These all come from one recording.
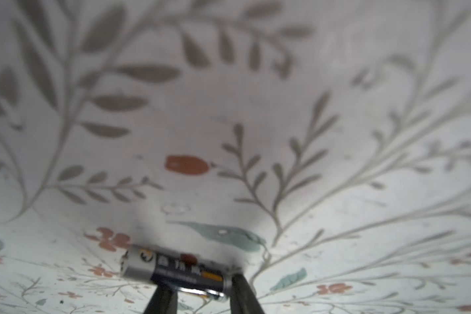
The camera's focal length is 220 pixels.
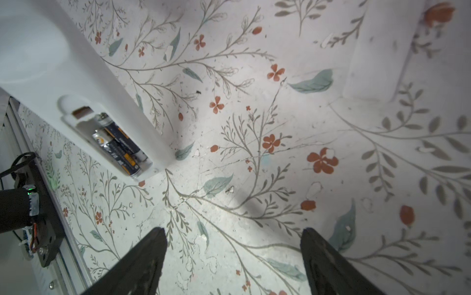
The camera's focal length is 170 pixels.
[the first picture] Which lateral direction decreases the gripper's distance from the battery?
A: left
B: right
A
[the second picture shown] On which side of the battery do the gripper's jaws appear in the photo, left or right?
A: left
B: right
B
